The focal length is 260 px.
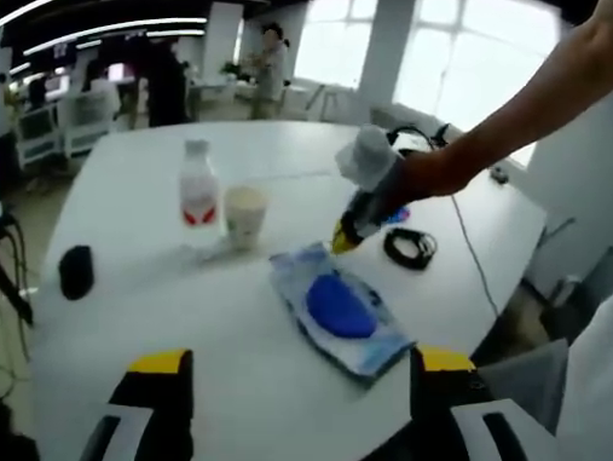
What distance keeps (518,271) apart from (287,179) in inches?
26.11

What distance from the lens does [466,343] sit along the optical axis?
312 millimetres

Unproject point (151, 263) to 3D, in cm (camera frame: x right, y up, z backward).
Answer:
(-23.0, -4.7, -33.1)

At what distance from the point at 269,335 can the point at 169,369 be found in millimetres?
216

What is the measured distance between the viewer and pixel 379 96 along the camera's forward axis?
2929 millimetres

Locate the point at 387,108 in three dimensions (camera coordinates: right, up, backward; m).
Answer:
(1.019, 1.542, -2.872)

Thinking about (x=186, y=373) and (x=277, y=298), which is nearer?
(x=186, y=373)

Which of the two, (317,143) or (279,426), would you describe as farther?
(317,143)

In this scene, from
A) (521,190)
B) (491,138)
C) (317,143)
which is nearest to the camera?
(491,138)

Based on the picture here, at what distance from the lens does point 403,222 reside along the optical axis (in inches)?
22.48

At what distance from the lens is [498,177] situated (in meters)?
1.34

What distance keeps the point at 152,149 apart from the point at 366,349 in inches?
31.16

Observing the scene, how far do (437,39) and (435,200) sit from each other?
2.60 m

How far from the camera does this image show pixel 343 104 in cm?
344.3

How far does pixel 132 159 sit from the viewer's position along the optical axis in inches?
23.90

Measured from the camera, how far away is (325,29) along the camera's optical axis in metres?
3.30

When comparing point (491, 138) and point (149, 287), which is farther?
point (149, 287)

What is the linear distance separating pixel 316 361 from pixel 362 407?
0.08 m

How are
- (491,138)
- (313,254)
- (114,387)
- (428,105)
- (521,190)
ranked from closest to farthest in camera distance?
(114,387)
(491,138)
(313,254)
(521,190)
(428,105)

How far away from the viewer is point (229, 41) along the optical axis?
14.310 ft

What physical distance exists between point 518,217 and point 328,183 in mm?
911

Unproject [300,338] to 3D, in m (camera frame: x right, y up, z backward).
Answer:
(-0.007, -0.128, -0.289)

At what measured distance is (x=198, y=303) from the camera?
0.30 metres
